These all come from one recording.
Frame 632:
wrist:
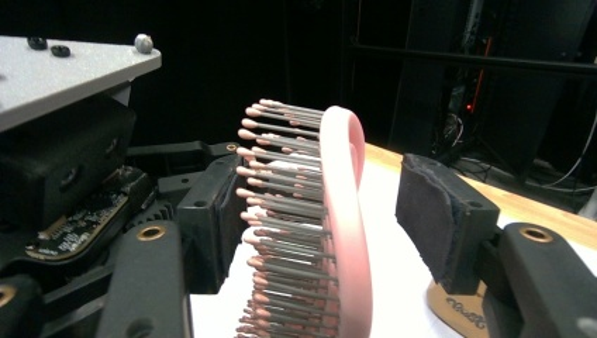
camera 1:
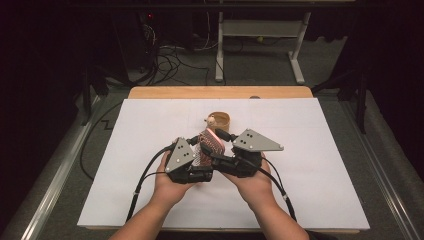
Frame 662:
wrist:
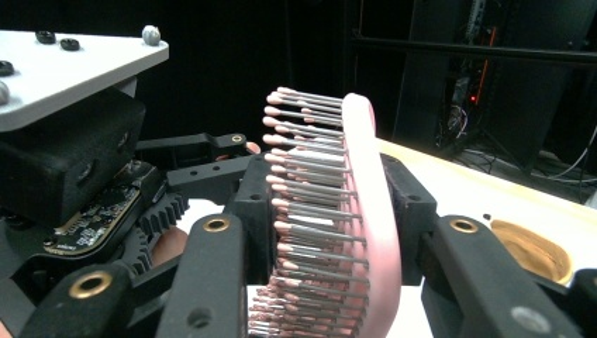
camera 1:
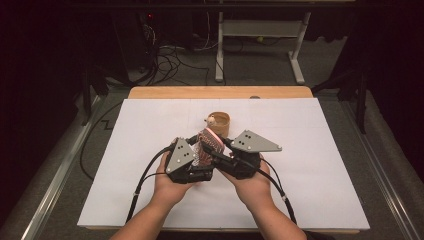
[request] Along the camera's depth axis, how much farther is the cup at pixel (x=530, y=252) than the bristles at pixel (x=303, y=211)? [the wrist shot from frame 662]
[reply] 0.171 m.
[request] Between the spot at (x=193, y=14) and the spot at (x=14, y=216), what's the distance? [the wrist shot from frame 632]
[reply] 1.131 m.
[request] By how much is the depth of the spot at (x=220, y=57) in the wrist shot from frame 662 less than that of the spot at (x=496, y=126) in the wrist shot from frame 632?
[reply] 0.507 m.
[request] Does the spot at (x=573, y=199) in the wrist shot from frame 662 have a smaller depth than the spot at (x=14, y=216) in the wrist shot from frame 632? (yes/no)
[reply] No.
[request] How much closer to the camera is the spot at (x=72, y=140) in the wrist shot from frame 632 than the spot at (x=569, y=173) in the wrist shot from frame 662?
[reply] 1.385 m.
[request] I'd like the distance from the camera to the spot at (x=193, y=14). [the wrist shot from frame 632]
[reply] 1.058 m.
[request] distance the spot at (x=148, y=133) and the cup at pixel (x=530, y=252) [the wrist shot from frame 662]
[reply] 1.140 m.
